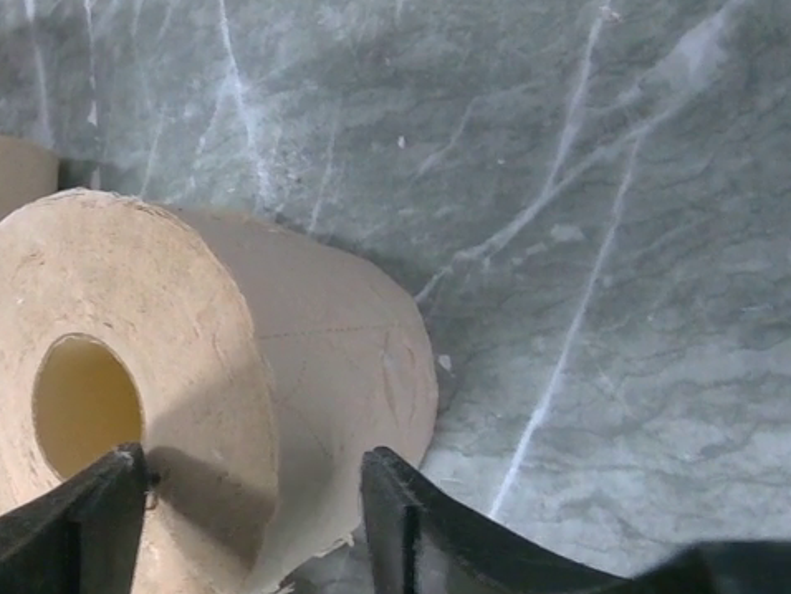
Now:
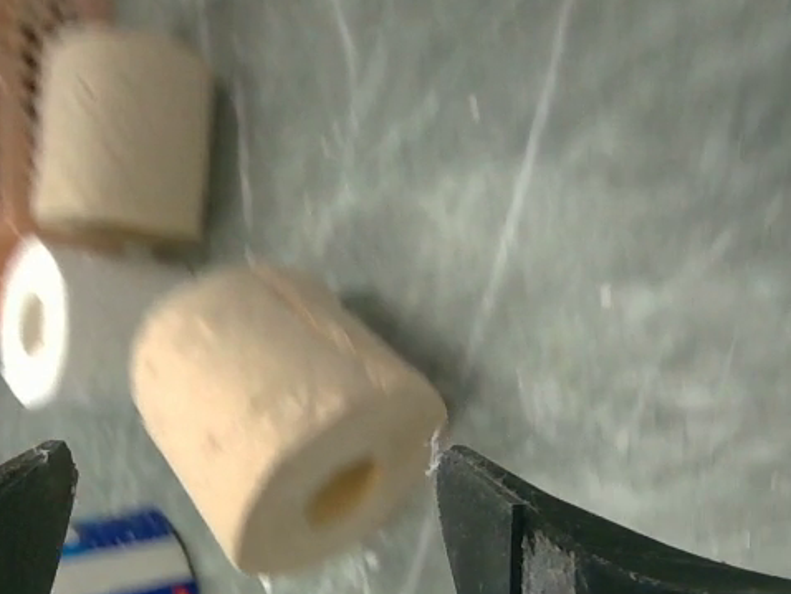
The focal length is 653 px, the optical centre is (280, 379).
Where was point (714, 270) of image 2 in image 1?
out of view
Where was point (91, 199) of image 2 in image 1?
out of view
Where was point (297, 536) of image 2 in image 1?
out of view
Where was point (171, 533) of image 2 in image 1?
out of view
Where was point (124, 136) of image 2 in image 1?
out of view
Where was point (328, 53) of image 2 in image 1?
[230, 192]
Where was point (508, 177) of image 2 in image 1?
[478, 477]
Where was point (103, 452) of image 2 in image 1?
out of view
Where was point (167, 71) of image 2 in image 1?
out of view
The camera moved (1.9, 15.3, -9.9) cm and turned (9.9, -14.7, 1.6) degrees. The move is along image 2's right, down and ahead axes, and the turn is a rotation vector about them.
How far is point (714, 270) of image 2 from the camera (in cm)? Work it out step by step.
Same point in image 1: out of view, so can't triangulate
Estimated depth ≈ 22.6 cm
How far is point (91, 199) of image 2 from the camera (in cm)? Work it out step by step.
Same point in image 1: out of view, so can't triangulate
Estimated depth ≈ 37.3 cm
